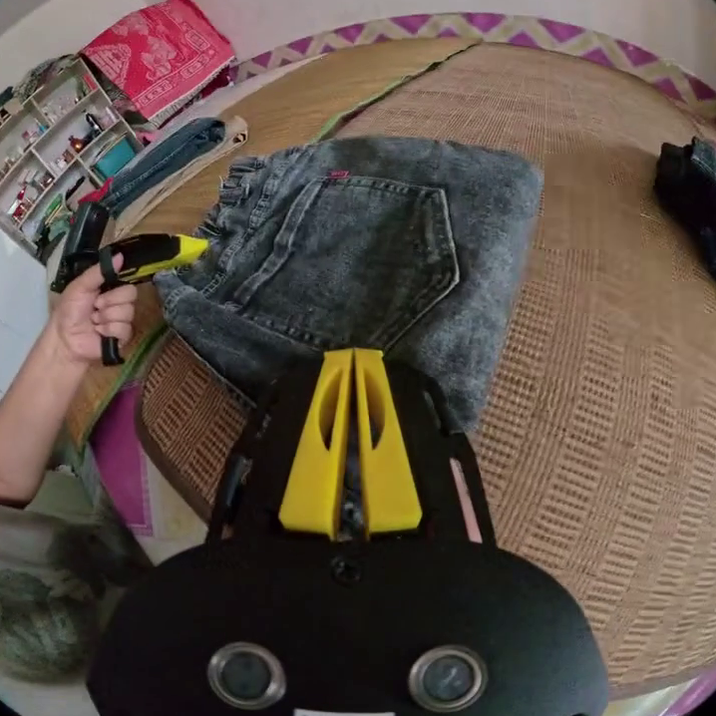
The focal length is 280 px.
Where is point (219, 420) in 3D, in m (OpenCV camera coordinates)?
(-0.146, 0.066, 0.278)

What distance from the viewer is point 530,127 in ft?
1.200

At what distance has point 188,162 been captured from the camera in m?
0.567

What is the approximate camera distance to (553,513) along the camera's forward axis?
0.158 meters

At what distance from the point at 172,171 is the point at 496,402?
34.18 inches

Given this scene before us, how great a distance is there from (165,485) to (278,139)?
74.3 cm

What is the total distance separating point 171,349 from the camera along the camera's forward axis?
0.341m

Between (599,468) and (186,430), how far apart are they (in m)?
0.394

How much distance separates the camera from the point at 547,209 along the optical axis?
25.7 centimetres

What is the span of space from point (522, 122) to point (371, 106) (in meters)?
0.372

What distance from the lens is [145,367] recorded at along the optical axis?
13.58 inches

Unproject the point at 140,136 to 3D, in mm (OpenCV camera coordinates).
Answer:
(-1852, -1867, 1524)

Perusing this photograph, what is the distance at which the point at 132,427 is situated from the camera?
1.051 ft

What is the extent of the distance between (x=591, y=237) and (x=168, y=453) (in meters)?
0.532

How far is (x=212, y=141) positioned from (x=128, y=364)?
0.630 metres

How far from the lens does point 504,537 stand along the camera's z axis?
6.36 inches

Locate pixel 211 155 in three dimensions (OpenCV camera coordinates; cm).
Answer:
(-37.8, -52.0, 56.7)

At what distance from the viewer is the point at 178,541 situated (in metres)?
0.243

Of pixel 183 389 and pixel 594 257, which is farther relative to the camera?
pixel 183 389
